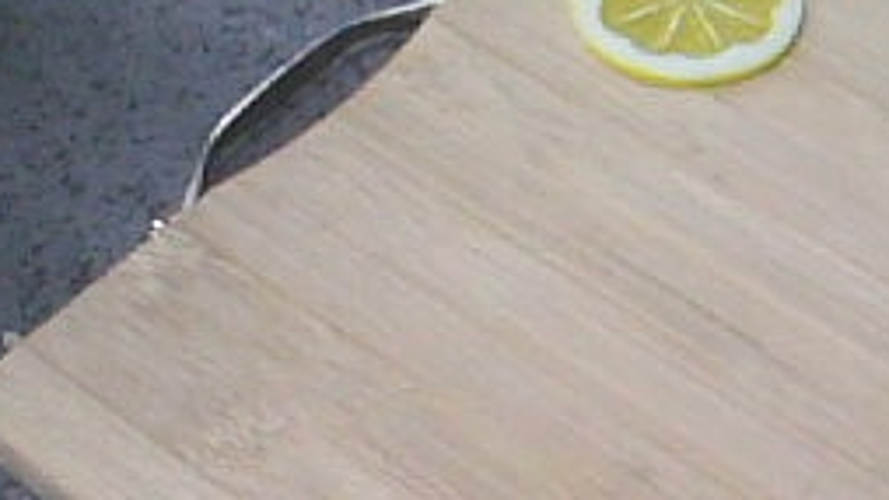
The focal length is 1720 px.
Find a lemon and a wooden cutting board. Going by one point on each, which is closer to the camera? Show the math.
Lemon: pixel (680, 1), depth ≈ 43.3 cm
Wooden cutting board: pixel (610, 431), depth ≈ 36.4 cm
Depths: 36.4 < 43.3
Closer: wooden cutting board
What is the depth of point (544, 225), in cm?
39.5
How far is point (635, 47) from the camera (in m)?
0.424
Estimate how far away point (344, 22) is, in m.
0.452
